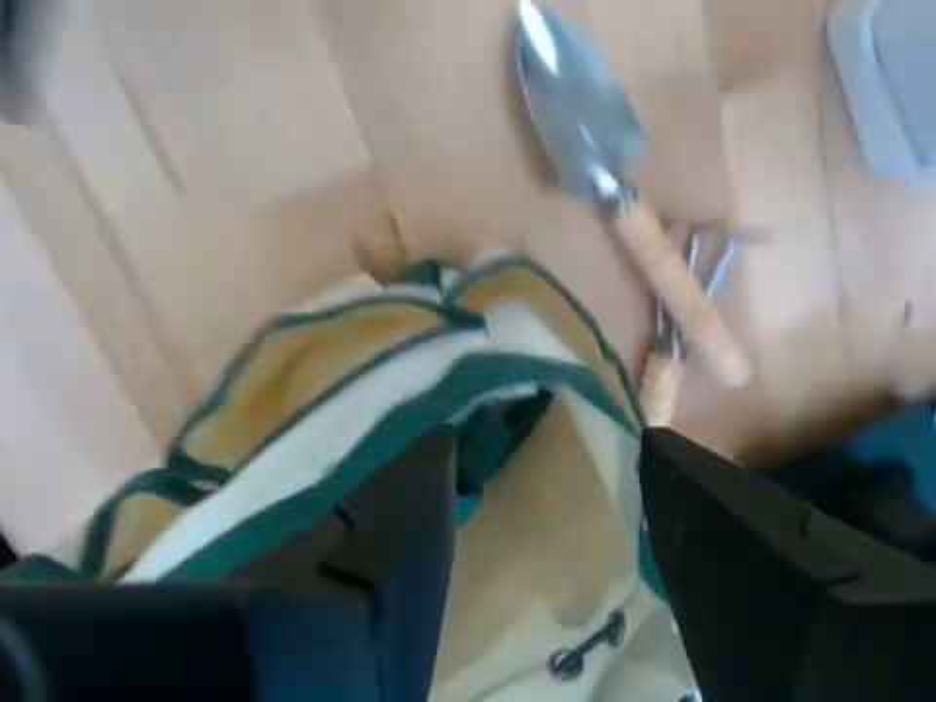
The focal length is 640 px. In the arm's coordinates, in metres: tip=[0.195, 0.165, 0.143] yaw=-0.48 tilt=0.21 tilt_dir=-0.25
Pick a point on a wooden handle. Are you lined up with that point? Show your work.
Wooden handle: pixel (675, 279)
Where the gripper would land: (446, 279)
Offset right in the image: about 0.092 m
Offset up in the image: about -0.002 m
Image right, in the arm's axes = (cos(yaw), sin(yaw)) = (cos(-0.48), sin(-0.48)) = (0.887, -0.462)
Image up, in the arm's axes = (-sin(yaw), cos(yaw)) = (0.462, 0.887)
Move = offset right * image right + offset up * image up = 0.092 * (0.887, -0.462) + (-0.002) * (0.462, 0.887) = (0.081, -0.044) m
New position = tip + move = (0.195, 0.165) + (0.081, -0.044) = (0.276, 0.121) m
Distance to move = sqrt(0.081^2 + (-0.044)^2) = 0.092 m
Lined up (within 0.02 m)? 0.092 >= 0.02, so no
